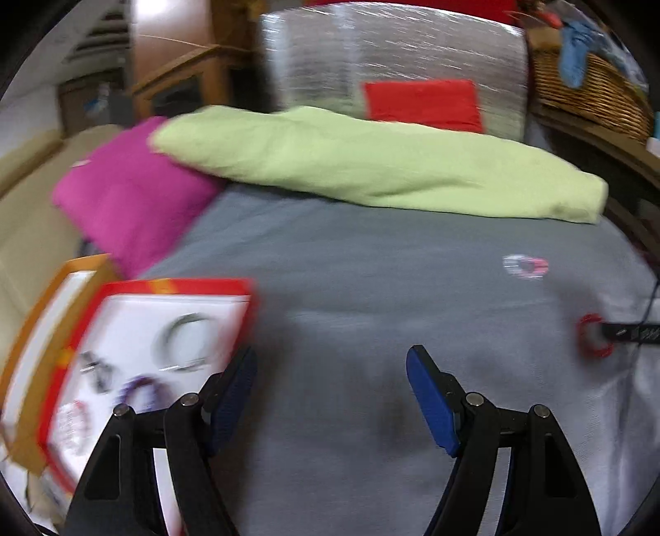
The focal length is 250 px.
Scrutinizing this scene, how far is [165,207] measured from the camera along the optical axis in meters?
0.348

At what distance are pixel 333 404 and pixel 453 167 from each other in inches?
14.68

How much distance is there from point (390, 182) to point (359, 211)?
64 millimetres

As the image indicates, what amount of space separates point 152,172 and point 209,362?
0.372m

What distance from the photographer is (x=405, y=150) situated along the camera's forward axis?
33.8cm

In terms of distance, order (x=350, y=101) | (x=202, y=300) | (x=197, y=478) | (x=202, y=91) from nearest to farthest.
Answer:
(x=197, y=478), (x=202, y=300), (x=202, y=91), (x=350, y=101)

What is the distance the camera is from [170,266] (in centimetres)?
30.5

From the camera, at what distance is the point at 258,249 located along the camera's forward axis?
31.5 centimetres

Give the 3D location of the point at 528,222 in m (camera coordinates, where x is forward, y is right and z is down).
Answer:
(0.319, 0.333, -0.101)

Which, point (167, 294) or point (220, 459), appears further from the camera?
point (167, 294)

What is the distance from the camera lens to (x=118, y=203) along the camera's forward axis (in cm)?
30.1

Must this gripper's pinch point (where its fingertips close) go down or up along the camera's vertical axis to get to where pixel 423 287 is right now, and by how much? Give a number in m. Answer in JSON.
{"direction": "up", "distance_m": 0.030}

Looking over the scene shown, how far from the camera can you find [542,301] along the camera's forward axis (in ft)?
0.659

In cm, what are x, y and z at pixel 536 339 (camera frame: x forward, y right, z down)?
(17.1, 19.0, 5.2)

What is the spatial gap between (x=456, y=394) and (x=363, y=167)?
0.333 metres

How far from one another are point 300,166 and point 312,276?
7.16 inches

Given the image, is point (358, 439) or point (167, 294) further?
point (167, 294)

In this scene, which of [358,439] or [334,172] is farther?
[334,172]

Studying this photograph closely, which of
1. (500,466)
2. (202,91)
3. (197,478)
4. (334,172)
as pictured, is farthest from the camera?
(202,91)

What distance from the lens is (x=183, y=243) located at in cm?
35.7

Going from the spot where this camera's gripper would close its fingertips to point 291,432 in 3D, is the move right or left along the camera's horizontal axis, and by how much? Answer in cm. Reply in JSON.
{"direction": "left", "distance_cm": 2.5}

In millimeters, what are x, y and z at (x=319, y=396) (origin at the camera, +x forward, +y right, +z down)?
(170, -7, 82)

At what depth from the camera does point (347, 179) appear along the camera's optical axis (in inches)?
13.74

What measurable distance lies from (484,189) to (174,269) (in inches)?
19.15

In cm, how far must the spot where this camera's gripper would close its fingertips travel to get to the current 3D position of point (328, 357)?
6.9

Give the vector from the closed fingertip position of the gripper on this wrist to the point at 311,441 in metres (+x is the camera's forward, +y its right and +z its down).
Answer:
(0.014, -0.012, 0.071)

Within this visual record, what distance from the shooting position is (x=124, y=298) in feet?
0.884
